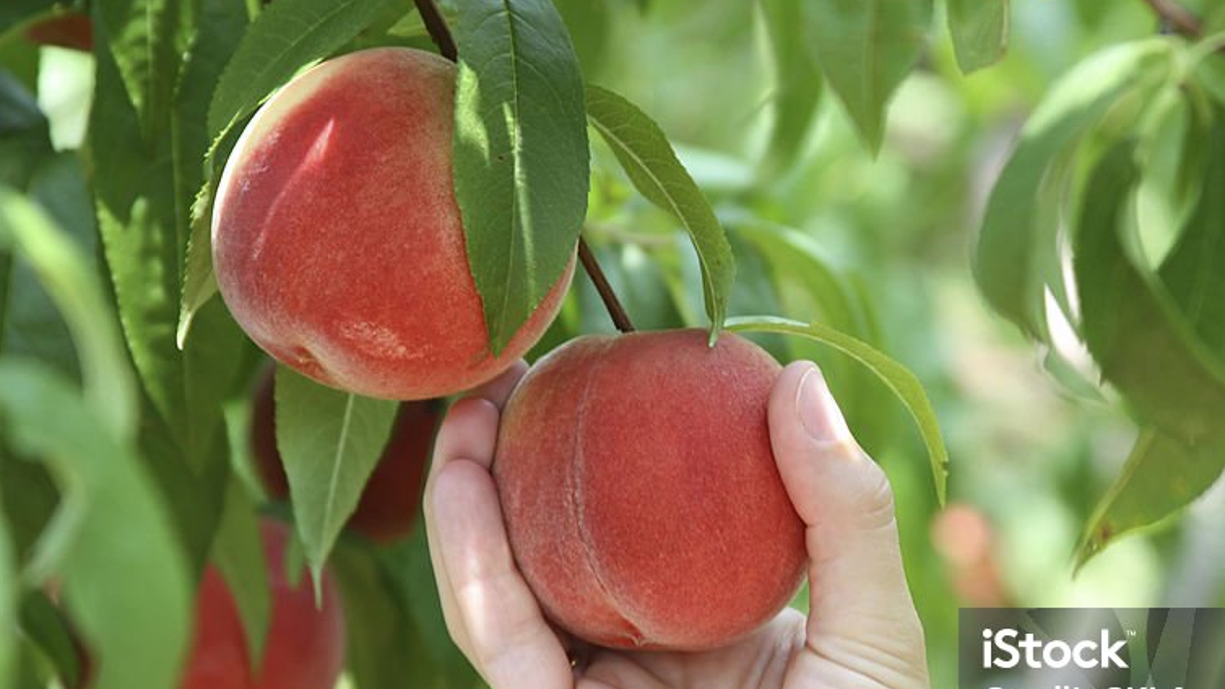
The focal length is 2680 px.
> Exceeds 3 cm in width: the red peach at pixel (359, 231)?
Yes.
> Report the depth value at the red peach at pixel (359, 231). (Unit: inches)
Around 23.7 in.
